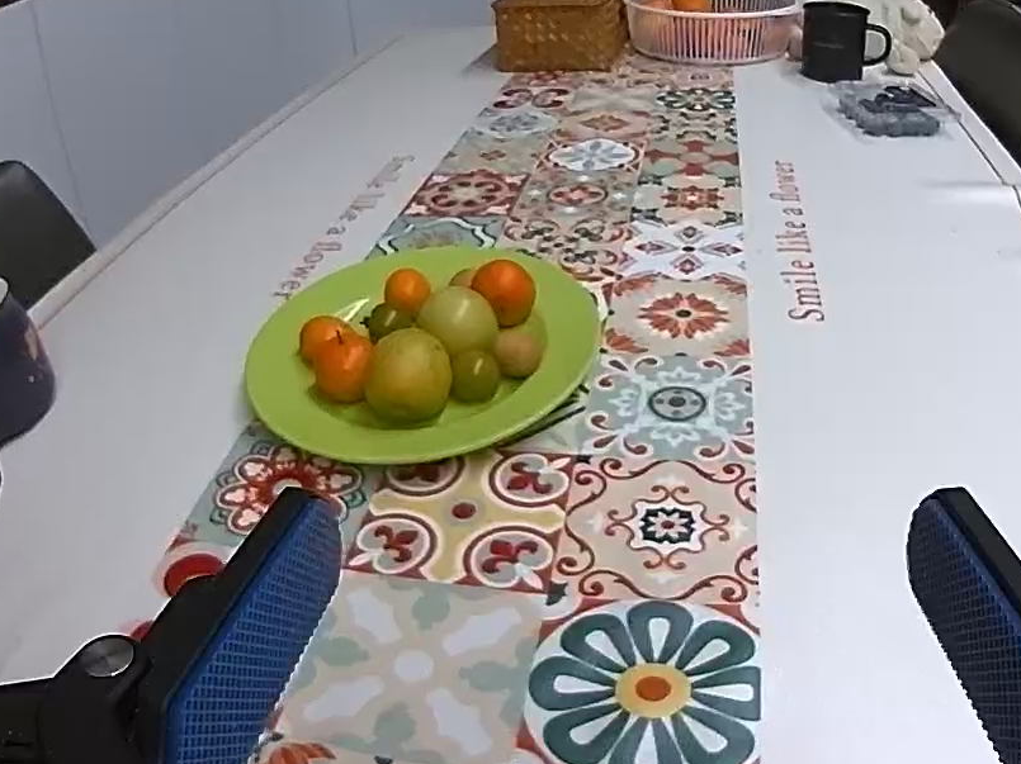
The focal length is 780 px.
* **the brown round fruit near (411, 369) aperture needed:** 44 millimeters.
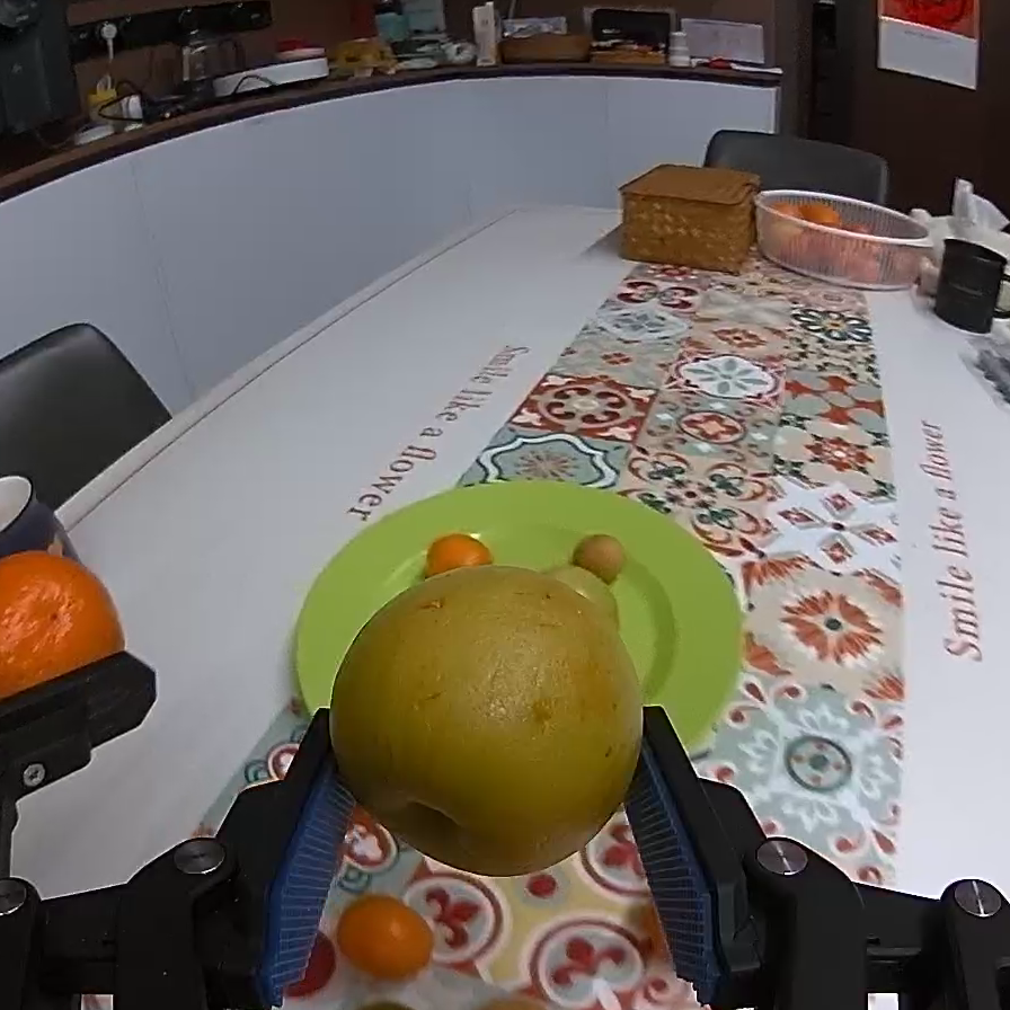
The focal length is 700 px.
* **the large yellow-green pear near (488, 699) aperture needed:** 45 millimeters.
